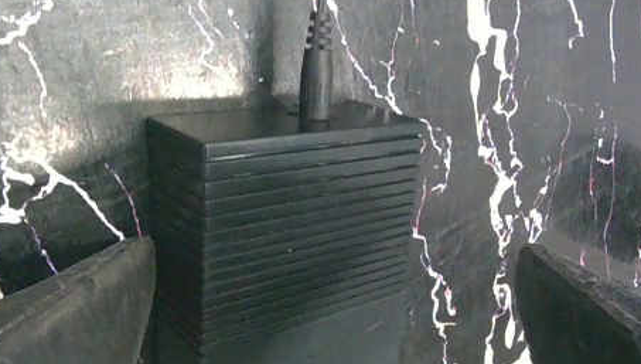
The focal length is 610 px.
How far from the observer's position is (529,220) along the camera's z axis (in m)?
0.257

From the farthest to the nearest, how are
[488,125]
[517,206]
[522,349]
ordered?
[522,349]
[517,206]
[488,125]

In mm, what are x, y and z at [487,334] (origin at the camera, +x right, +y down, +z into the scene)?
(72, 65, 260)

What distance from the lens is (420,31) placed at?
0.191 meters

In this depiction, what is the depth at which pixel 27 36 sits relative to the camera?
125 mm

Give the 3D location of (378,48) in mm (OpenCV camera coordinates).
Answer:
(18, -40, 182)

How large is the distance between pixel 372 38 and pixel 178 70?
6.2cm

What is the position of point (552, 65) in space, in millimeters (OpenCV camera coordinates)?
(92, -46, 239)

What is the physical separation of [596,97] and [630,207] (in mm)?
81

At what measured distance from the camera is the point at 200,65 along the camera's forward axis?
0.492 feet

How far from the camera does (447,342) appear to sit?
0.243 meters

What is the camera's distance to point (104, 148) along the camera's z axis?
0.141 metres

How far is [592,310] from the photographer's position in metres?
0.102

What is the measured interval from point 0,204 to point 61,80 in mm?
29

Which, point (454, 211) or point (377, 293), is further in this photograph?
point (454, 211)

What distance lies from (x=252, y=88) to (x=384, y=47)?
0.154 feet

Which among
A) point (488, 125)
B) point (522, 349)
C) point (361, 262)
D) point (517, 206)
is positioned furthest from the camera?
point (522, 349)

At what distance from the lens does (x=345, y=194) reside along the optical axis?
15.3 cm

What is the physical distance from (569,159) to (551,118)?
0.089ft

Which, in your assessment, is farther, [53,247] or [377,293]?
[377,293]

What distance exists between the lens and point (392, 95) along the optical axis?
7.52 inches

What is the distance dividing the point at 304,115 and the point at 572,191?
16.9cm

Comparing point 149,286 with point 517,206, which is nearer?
point 149,286
